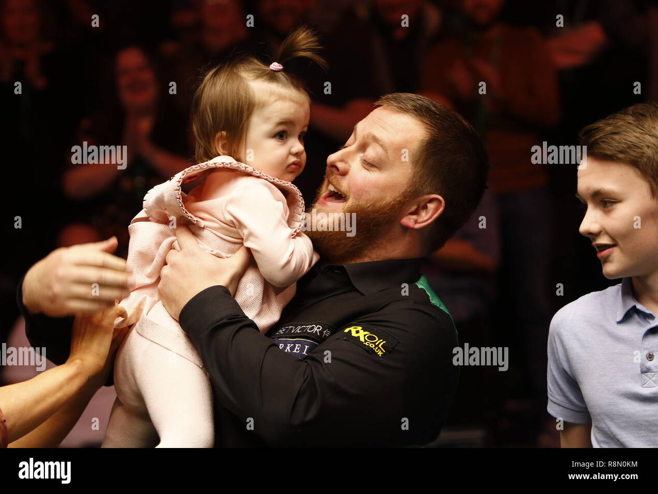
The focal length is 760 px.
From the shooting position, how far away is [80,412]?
2257mm

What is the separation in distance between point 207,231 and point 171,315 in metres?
0.25

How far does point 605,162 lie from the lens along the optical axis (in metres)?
1.93

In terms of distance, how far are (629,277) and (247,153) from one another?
1085mm

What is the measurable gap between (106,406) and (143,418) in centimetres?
104

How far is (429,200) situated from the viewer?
7.41ft

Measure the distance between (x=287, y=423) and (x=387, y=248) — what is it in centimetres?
69

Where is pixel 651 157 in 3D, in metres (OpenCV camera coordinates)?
(0.80, -0.22, 1.88)

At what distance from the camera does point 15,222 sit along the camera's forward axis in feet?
11.4

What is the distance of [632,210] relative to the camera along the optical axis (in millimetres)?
1877

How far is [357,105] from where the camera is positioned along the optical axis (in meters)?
3.16

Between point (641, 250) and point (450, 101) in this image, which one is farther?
point (450, 101)

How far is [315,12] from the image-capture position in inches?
135

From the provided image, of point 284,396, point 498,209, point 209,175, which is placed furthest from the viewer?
point 498,209

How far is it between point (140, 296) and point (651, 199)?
53.9 inches

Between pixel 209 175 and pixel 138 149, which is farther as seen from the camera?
pixel 138 149

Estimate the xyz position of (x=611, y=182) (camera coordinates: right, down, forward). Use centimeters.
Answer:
(71, -16, 190)

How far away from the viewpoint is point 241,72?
2170mm

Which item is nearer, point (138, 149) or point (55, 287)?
point (55, 287)

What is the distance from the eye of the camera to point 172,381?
1.92 meters

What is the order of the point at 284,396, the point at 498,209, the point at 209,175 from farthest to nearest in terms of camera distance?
1. the point at 498,209
2. the point at 209,175
3. the point at 284,396

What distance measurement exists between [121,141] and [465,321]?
5.65 ft

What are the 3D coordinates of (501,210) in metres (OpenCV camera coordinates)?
(0.75, -0.16, 3.32)
